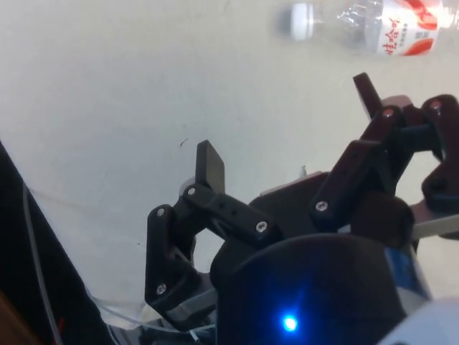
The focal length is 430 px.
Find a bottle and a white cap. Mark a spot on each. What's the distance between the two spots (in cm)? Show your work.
Bottle: at (405, 28), depth ≈ 36.6 cm
White cap: at (302, 19), depth ≈ 38.5 cm
Difference in the image plane ≈ 8.4 cm
Depth difference = 38.5 - 36.6 = 1.9 cm
Distance = sqrt(difference in the image plane^2 + depth difference^2) = sqrt(8.4^2 + 1.9^2) = 8.6 cm
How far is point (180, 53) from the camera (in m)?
0.46
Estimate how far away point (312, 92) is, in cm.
48.2
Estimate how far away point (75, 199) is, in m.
0.61
